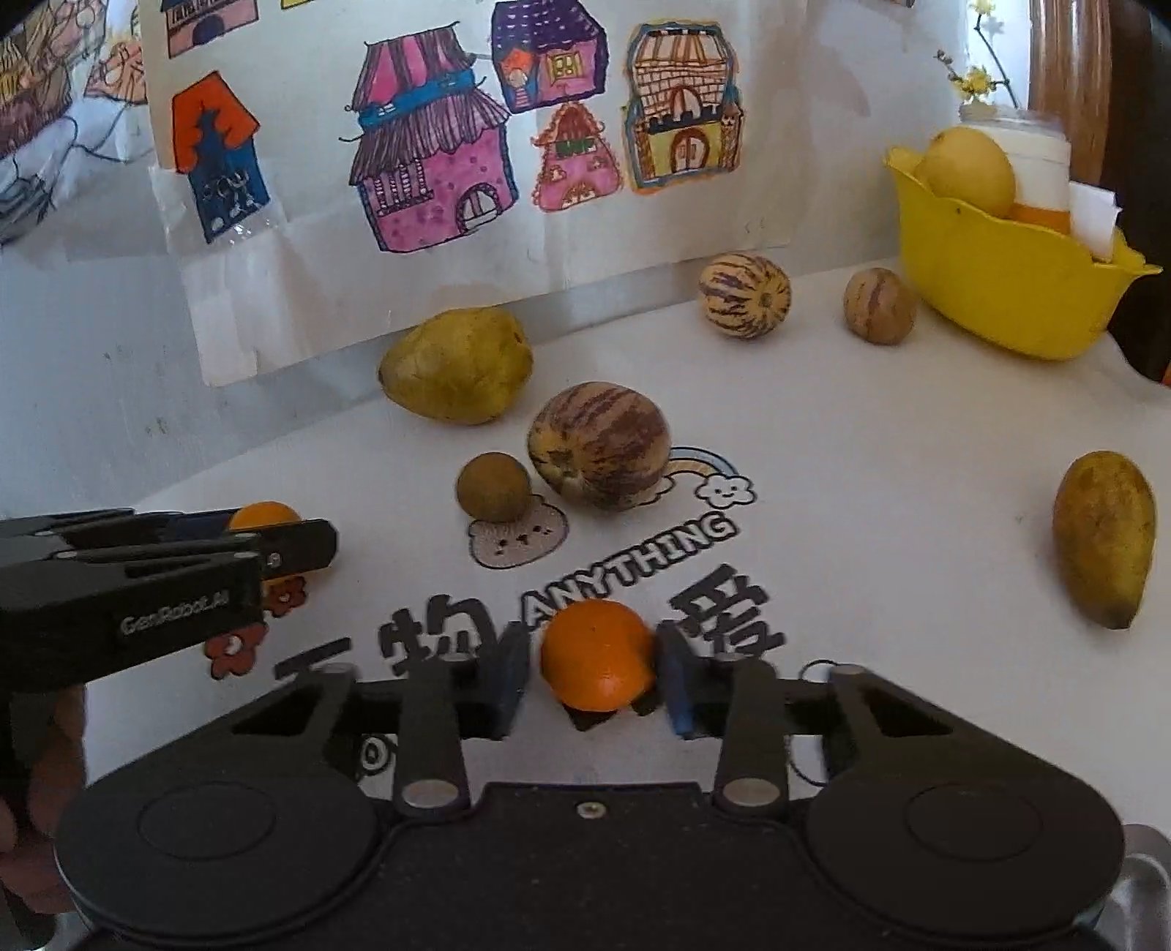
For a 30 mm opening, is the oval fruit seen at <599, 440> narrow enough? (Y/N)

N

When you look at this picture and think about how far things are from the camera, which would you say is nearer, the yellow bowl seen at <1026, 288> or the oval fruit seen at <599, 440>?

the oval fruit

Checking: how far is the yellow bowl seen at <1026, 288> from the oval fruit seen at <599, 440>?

around 272 mm

